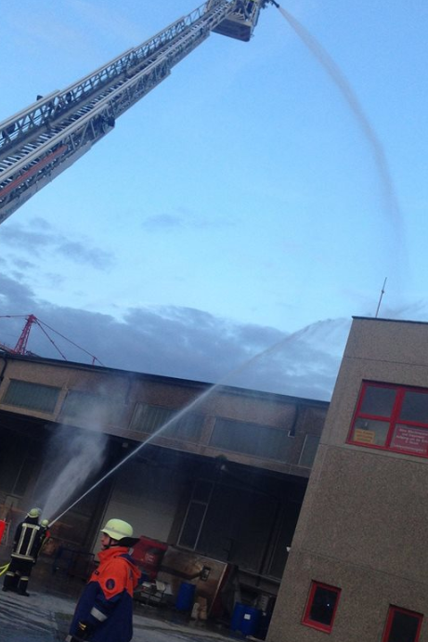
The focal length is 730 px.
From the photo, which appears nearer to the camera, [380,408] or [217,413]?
[380,408]

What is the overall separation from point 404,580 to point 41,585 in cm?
816

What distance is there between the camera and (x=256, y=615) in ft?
60.1

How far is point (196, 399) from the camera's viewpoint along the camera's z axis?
84.8 feet

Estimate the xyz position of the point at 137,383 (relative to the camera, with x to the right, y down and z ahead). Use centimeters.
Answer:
(-287, 235, 2728)

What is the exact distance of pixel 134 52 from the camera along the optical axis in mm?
17600

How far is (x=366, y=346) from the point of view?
18487 mm

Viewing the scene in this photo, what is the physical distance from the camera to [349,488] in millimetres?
17194

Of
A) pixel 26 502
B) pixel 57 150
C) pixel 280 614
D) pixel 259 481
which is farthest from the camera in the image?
pixel 26 502

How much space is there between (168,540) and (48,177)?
14.8 meters

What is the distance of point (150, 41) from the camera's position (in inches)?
732

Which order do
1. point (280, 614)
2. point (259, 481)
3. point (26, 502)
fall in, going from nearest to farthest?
1. point (280, 614)
2. point (259, 481)
3. point (26, 502)

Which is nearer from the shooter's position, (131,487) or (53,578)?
(53,578)

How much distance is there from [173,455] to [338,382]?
770 centimetres

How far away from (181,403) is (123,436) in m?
2.49

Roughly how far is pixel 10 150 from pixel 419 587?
12.3 m

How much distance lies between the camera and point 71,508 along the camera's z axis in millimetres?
26870

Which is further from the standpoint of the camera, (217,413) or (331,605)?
(217,413)

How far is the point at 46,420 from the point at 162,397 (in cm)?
422

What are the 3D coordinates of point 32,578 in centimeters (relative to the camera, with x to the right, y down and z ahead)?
(-452, 643, 1773)

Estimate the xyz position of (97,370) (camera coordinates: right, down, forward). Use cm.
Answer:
(-458, 193, 2835)

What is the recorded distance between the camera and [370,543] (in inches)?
648

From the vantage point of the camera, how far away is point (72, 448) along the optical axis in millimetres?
27379
